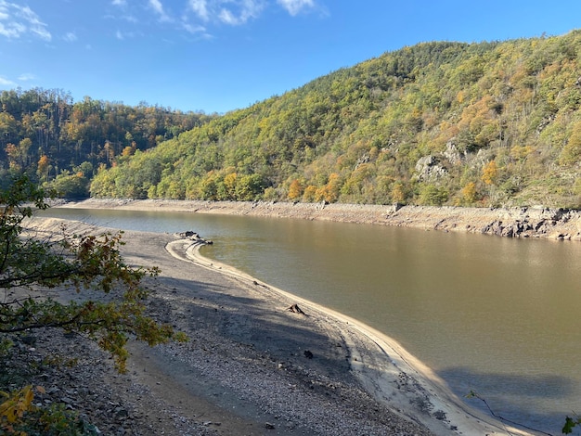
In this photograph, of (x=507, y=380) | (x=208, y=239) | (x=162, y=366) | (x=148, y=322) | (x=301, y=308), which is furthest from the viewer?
(x=208, y=239)

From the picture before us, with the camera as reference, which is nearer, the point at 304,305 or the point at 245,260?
the point at 304,305

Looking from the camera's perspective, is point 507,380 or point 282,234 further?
point 282,234

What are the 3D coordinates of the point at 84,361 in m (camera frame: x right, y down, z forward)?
(-5.33, 3.72, 9.38)

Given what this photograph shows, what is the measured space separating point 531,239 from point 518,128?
1394 inches

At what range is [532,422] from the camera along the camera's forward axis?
10633mm

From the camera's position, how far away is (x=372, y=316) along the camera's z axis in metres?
18.8

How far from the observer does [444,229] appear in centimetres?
5928

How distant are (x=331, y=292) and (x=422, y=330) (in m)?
7.09

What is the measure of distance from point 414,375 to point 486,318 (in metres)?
7.70

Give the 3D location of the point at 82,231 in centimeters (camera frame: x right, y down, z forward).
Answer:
(-2250, 145, 3903)

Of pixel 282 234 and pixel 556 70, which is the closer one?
pixel 282 234

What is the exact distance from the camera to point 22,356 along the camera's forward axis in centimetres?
810

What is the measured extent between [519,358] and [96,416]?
1475cm

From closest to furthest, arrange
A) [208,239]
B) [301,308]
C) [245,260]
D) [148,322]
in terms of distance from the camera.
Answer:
[148,322], [301,308], [245,260], [208,239]

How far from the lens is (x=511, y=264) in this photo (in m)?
31.9

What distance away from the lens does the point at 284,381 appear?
10773 mm

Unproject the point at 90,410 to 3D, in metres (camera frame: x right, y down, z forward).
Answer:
(-3.90, 3.76, 7.05)

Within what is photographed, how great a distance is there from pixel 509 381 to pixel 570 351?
436 cm

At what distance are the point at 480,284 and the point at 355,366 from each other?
16.0 m

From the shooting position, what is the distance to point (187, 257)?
109 feet

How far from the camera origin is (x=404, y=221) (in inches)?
2613

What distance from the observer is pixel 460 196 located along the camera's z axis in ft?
218
